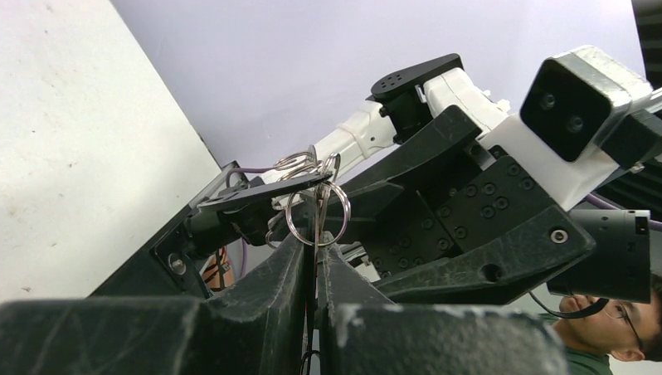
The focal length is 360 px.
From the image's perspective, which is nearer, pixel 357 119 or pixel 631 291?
pixel 631 291

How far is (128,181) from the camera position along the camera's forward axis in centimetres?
46.0

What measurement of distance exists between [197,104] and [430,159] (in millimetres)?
688

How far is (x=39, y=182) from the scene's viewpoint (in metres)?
0.340

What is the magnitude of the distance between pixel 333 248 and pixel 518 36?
795mm

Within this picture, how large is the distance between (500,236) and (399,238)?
59 millimetres

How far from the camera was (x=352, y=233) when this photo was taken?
202 mm

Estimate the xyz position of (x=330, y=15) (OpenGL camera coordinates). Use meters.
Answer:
(-0.001, 0.339, -0.713)

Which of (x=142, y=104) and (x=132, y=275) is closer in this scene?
(x=132, y=275)

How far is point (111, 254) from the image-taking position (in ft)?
1.242

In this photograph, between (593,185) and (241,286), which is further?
(593,185)

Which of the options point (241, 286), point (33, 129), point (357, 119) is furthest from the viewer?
point (357, 119)

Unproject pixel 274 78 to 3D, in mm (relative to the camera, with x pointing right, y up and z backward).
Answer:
(-118, 226, -749)

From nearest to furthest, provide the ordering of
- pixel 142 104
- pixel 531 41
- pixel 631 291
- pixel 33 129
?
1. pixel 631 291
2. pixel 33 129
3. pixel 142 104
4. pixel 531 41

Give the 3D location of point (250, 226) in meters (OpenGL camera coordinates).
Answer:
(-0.106, -0.052, -0.471)

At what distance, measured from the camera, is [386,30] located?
724mm

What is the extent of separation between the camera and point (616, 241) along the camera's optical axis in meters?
0.204

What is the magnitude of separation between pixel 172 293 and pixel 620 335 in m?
0.921

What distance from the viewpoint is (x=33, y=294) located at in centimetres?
28.7

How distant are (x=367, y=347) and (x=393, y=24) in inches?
30.65

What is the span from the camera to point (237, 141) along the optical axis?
0.790 m

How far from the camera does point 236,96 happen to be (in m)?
0.760

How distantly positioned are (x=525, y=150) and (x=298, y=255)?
0.139 metres
